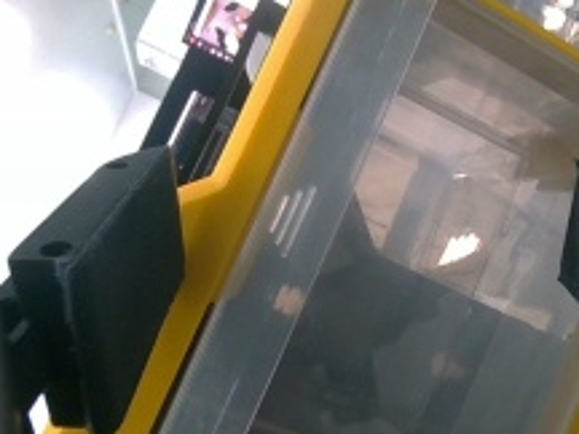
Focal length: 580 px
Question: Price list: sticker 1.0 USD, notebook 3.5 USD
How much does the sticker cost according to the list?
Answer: 1.0 USD

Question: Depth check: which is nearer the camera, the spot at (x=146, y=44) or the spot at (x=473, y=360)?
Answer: the spot at (x=473, y=360)

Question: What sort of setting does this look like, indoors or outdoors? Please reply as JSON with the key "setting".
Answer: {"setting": "indoors"}

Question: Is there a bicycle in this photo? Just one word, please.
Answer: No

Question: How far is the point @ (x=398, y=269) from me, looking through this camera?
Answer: 0.122 m

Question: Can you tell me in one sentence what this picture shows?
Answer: A tilted close-up shows a yellow frame beside a shiny, see-through panel with light reflections, with a black gripper part at the left.

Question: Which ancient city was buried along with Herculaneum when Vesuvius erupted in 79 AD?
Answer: Pompeii

